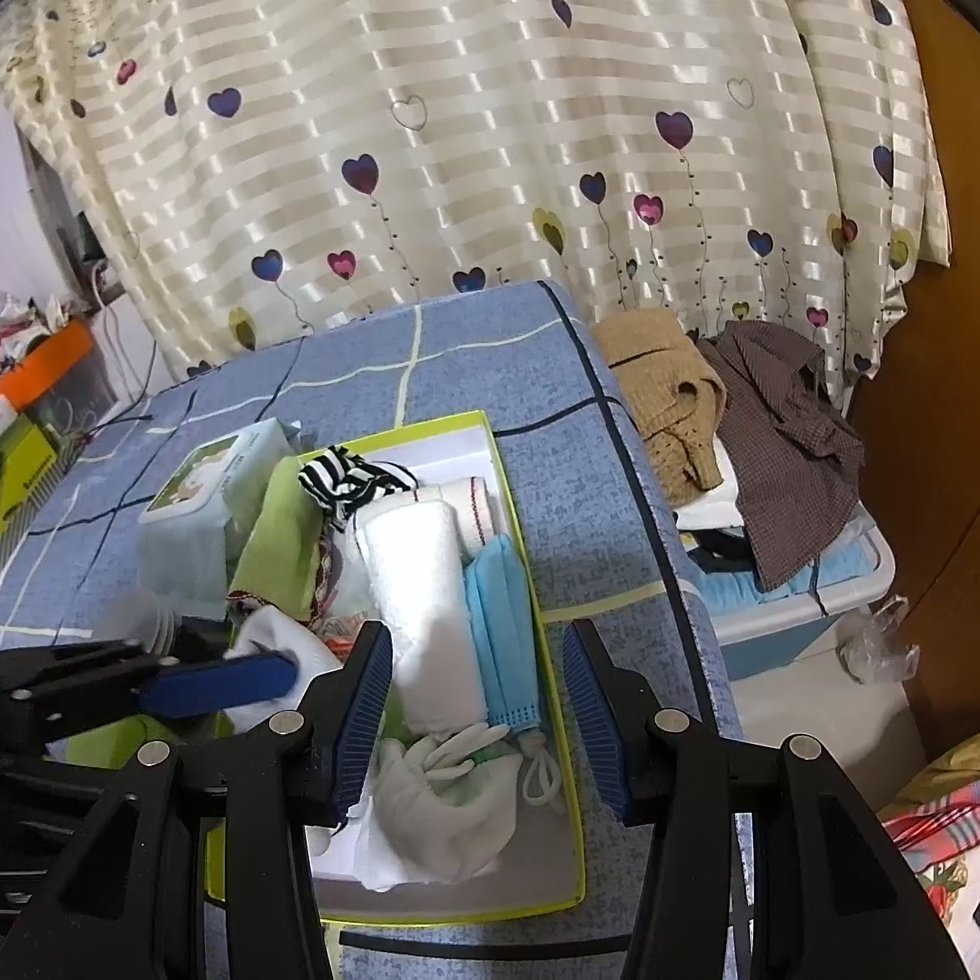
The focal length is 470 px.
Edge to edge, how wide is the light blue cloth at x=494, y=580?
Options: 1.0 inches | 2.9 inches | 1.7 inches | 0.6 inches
1.0 inches
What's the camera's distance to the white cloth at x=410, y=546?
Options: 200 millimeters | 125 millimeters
200 millimeters
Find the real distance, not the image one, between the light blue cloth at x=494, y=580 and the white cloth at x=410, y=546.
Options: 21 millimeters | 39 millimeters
39 millimeters
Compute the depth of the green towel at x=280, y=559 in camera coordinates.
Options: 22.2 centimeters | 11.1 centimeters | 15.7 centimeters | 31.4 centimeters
22.2 centimeters
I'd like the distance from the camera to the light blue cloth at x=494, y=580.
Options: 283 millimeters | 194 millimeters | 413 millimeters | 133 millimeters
194 millimeters
